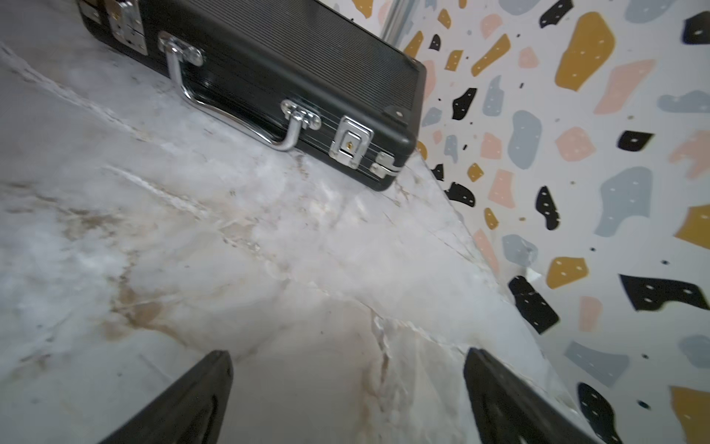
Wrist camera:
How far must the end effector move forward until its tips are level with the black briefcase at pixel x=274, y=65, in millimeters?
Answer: 157 mm
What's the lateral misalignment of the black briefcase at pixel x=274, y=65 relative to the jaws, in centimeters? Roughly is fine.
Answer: left 6 cm
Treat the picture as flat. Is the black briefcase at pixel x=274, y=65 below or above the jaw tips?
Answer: above
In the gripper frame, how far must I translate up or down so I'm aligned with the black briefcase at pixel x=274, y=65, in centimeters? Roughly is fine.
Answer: up 10 cm
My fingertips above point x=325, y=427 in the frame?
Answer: yes
